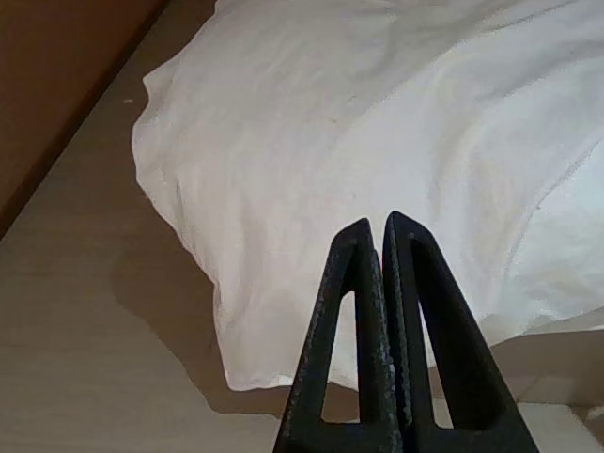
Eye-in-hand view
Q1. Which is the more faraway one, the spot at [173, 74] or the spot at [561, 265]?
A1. the spot at [173, 74]

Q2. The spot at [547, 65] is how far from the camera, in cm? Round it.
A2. approx. 61 cm

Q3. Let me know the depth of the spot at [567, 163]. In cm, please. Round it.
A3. approx. 57 cm

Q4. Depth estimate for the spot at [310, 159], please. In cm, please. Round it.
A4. approx. 64 cm

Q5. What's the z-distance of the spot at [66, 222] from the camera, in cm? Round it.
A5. approx. 142 cm

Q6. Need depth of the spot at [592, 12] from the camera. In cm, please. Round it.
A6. approx. 65 cm

